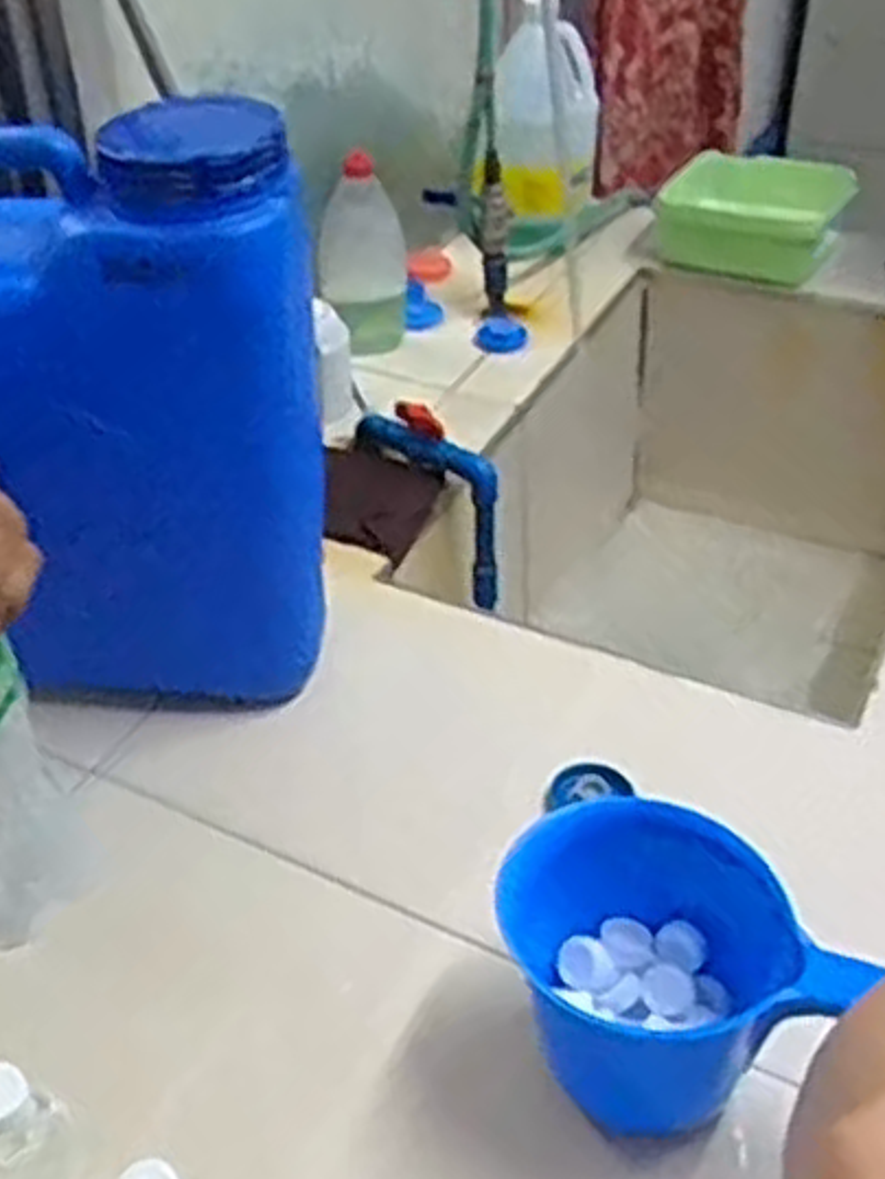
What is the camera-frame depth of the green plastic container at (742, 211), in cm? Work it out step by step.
Edges: (654, 197), (835, 231)
Physical size across the view ≈ 21.6 cm
Size in the image = sqrt((835 - 654)^2 + (231 - 197)^2) = 184 px
Focal length ≈ 1280 px
Distance from the camera = focal length * physical size / size in the image = 1280 * 21.6 / 184 = 150.3 cm
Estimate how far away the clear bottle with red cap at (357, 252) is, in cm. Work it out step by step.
Edges: (361, 150), (361, 356)
Physical size across the view ≈ 21.9 cm
Size in the image = 356 - 150 = 206 px
Distance from the camera = focal length * physical size / size in the image = 1280 * 21.9 / 206 = 136.1 cm
